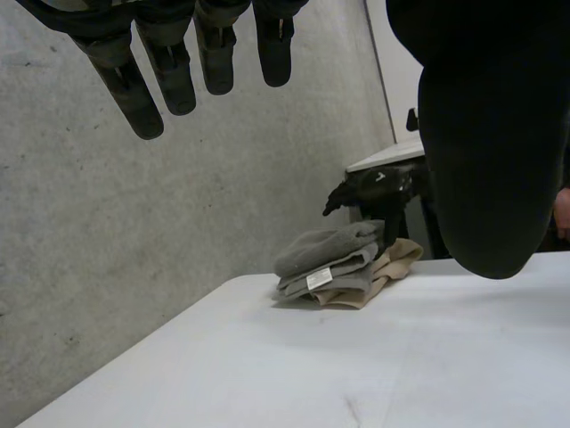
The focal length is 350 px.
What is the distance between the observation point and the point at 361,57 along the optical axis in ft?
7.444

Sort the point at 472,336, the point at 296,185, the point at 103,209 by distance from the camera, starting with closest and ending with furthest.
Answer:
1. the point at 472,336
2. the point at 103,209
3. the point at 296,185

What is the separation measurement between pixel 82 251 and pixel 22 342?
0.564ft

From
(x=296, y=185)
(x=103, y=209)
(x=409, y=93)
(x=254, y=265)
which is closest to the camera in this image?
(x=103, y=209)

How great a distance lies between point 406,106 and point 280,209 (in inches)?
69.04

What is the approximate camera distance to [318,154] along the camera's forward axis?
5.082ft

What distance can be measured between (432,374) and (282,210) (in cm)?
89.6

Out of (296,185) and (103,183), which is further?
(296,185)

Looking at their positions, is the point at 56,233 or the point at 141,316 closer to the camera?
the point at 56,233

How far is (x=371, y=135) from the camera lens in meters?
2.230

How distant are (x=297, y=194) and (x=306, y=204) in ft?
0.260

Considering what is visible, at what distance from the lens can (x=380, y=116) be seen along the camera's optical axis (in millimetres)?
2467

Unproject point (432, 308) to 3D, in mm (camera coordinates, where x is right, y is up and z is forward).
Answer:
(222, -138, 527)

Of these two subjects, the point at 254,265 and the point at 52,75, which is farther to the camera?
the point at 254,265

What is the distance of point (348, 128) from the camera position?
6.225ft

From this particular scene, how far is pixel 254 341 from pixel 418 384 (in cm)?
28.2

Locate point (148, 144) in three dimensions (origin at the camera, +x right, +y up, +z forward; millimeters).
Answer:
(-320, 167, 809)

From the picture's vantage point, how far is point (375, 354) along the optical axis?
45.3cm

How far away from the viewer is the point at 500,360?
38.1 cm

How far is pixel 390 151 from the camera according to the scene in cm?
213.3

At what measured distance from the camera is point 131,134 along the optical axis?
0.777 meters

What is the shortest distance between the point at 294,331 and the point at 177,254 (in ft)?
1.290

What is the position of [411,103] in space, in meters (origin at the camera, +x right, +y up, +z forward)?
(0.899, 0.813, 2.501)
